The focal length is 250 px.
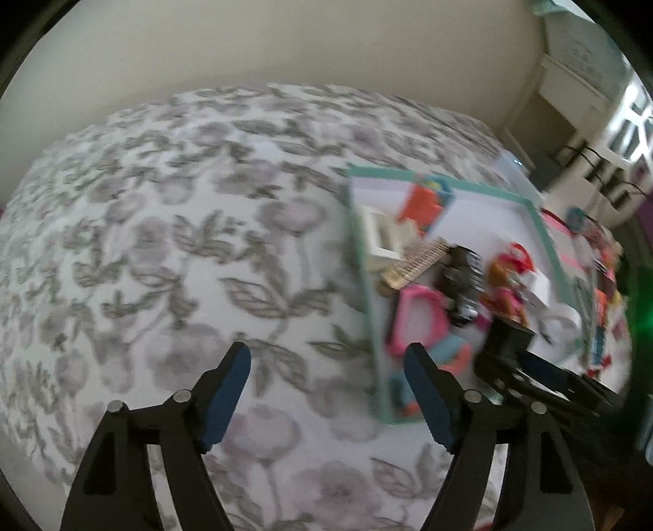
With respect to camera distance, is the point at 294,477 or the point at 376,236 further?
the point at 376,236

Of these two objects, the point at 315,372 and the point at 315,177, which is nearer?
the point at 315,372

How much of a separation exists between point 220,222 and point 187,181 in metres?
0.08

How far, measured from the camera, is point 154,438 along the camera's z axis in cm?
5.4

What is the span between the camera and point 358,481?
0.462 ft

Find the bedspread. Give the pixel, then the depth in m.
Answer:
(163,229), 0.208 m

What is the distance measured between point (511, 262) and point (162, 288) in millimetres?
324

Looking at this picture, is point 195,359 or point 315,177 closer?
point 195,359

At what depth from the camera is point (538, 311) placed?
203mm

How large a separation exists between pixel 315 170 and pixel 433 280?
169 mm

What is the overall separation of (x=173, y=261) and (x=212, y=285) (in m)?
0.05

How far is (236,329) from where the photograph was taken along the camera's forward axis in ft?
0.59

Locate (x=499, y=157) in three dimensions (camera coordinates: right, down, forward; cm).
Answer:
(29.8, -21.0, 31.5)

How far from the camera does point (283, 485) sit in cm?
13.5

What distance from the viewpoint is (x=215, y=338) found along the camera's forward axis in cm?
17.6

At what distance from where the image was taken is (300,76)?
366 mm

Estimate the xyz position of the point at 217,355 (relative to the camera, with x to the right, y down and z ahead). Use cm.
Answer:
(-8.1, 5.6, 17.0)

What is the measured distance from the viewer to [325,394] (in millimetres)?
169
